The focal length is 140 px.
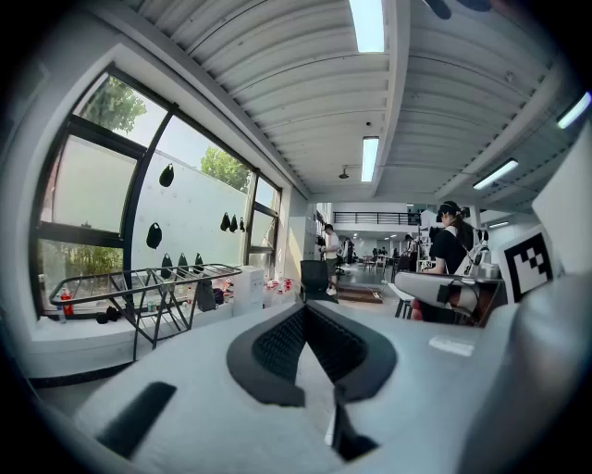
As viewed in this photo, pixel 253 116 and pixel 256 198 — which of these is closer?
pixel 253 116

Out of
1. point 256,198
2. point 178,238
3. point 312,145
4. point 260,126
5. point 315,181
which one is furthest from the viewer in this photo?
point 315,181

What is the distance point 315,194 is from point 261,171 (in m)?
2.05

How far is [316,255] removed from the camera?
3.74 meters

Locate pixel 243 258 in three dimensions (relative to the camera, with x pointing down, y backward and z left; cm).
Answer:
(42.0, -224.1, 95.3)

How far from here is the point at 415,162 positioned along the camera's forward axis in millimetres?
1956

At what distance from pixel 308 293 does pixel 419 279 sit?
219.5 cm

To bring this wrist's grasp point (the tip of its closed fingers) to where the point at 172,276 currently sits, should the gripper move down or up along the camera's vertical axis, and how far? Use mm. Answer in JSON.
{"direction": "down", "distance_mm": 314}

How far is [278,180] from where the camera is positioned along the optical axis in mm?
2891

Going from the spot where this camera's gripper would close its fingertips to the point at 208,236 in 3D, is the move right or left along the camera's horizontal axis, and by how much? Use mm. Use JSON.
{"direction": "left", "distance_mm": 1226}

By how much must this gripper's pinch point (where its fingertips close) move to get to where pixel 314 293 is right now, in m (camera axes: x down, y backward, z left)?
(0.905, -2.041, -0.230)

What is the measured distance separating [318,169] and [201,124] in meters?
2.29

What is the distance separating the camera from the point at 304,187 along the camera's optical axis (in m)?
3.70

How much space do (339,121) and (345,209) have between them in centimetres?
397.8

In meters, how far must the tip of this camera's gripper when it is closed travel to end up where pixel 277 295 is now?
2.03

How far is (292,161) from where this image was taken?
8.649 ft

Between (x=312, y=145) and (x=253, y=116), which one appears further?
(x=312, y=145)

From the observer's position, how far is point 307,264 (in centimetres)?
229.0

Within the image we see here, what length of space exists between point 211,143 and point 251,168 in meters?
0.83

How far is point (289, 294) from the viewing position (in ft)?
6.83

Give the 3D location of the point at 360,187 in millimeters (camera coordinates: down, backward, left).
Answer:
(-1220, -3404, -1575)

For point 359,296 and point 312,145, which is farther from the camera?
point 359,296

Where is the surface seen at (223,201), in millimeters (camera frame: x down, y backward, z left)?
(-475, -1860, 1121)

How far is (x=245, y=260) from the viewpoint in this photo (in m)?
2.24

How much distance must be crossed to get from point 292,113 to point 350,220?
4.25 meters

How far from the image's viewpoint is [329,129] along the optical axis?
1700mm

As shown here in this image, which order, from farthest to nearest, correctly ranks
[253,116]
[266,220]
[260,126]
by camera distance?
[266,220] → [260,126] → [253,116]
